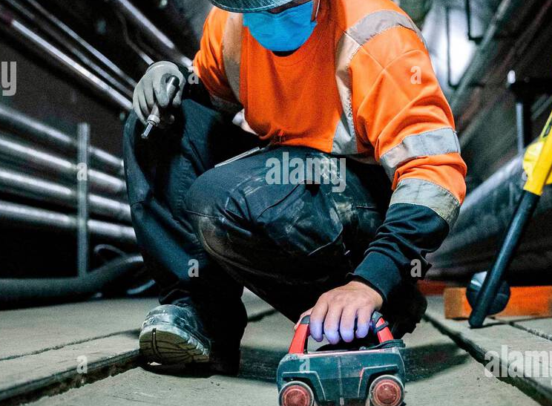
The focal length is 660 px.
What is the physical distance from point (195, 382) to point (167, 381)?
0.22 feet

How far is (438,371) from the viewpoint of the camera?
166 cm

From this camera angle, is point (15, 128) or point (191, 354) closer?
point (191, 354)

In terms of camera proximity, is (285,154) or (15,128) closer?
(285,154)

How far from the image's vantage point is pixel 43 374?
129 cm

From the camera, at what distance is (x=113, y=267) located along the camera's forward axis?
14.9ft

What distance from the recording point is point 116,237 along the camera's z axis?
537 cm

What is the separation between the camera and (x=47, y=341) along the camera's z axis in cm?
196

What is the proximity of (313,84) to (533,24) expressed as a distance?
3.80 metres

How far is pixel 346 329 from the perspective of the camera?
119 cm

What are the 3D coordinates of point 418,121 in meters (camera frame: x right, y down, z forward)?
(0.31, -0.18, 1.44)

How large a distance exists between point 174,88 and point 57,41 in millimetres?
3281

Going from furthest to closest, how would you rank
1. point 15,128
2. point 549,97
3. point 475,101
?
point 475,101, point 549,97, point 15,128

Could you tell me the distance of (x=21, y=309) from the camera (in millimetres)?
3472

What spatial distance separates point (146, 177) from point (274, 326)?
144cm

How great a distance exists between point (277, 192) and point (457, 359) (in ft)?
2.28

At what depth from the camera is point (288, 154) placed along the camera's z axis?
1.69m

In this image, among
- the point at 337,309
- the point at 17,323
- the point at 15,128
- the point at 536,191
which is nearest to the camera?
the point at 337,309

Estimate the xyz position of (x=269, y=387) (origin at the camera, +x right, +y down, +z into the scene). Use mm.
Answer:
(-14, 443, 1581)

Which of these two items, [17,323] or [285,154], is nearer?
[285,154]

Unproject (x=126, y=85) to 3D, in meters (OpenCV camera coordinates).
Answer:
(-1.28, -1.01, 5.73)

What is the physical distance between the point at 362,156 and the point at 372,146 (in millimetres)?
49

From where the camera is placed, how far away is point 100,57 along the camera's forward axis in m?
5.18
